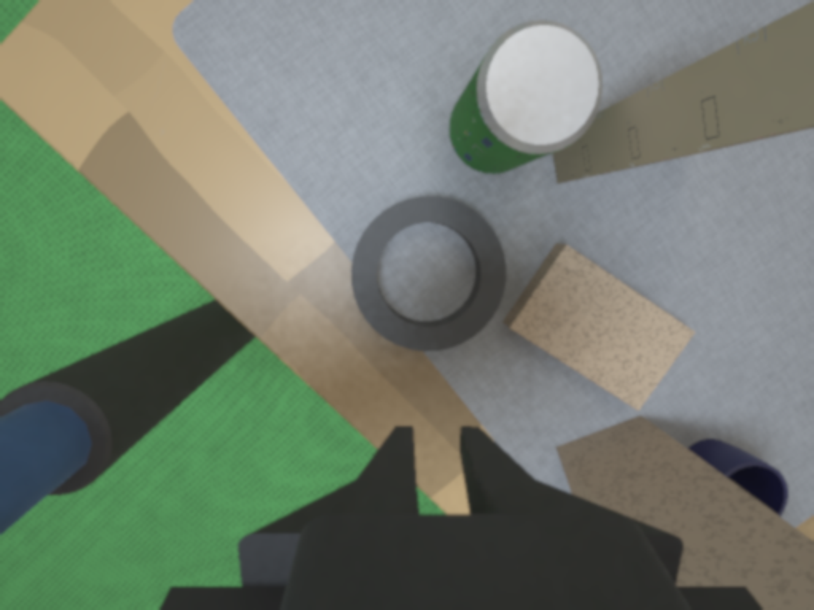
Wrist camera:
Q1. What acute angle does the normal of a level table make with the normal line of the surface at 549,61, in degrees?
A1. around 0 degrees

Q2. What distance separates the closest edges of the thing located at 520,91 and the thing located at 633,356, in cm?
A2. around 7 cm

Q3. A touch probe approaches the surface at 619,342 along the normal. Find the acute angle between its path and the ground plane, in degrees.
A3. around 90 degrees

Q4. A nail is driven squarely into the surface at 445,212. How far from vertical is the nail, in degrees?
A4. around 0 degrees

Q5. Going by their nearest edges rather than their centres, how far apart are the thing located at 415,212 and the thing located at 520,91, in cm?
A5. around 3 cm

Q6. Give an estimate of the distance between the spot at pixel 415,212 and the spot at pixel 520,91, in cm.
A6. around 12 cm

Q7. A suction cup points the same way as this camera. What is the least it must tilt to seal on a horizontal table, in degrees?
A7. around 9 degrees

